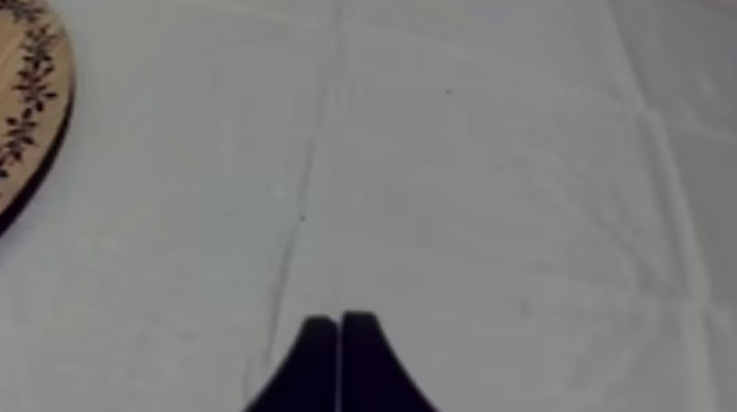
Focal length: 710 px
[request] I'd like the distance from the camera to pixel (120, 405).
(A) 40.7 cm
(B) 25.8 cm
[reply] B
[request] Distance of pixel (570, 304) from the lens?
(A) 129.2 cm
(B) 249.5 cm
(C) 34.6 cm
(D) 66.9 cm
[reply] C
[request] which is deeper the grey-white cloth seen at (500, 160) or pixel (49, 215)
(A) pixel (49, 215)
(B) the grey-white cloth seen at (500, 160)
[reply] B
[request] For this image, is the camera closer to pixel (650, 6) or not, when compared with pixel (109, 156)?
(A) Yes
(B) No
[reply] B
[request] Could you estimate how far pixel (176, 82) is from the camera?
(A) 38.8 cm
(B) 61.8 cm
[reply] A
